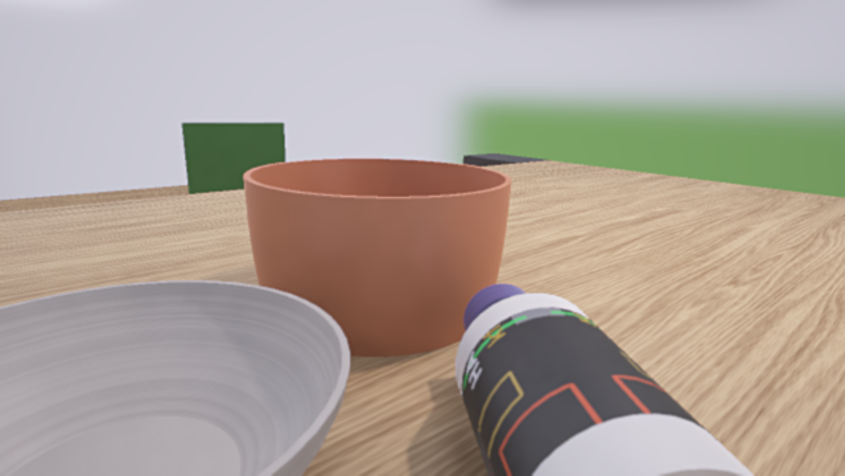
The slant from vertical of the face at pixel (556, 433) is 51°.
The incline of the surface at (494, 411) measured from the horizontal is 67°.
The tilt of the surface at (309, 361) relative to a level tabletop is 57°.
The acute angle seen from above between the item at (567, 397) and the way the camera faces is 8°.
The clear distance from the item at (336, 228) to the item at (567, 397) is 17 millimetres.
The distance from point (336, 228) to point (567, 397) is 115 millimetres.
